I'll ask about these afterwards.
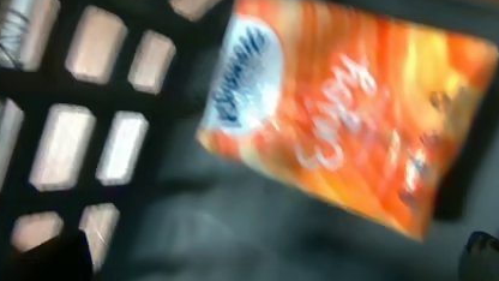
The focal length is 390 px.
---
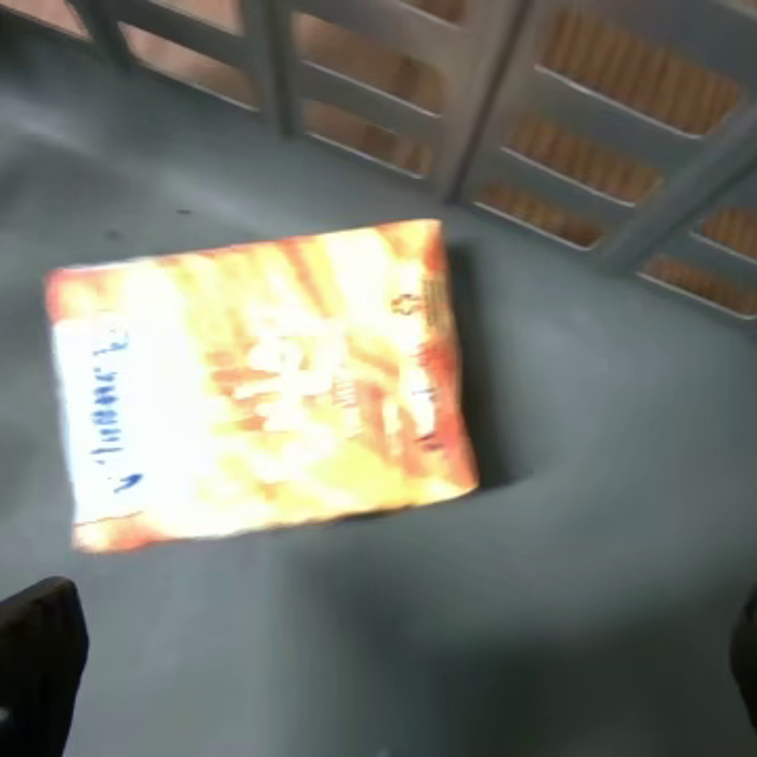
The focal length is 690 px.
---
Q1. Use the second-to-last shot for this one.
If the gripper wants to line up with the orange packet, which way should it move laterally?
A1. right

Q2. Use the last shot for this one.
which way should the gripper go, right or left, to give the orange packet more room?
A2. right

